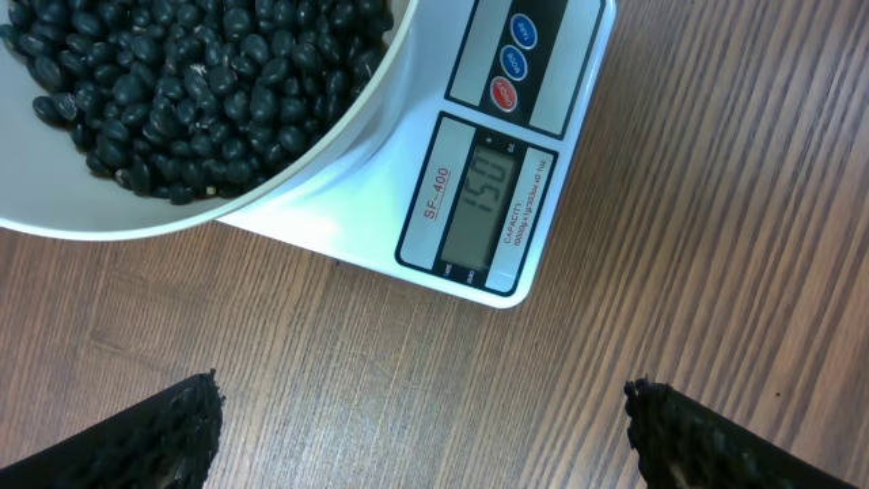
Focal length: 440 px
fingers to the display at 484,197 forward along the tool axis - 0.110 meters.
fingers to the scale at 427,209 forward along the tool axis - 0.105 meters.
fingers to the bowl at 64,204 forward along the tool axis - 0.049 meters.
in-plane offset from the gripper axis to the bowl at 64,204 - 0.108 meters to the left, then 0.027 meters up.
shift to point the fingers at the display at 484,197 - 0.021 meters to the right, then 0.007 meters up.
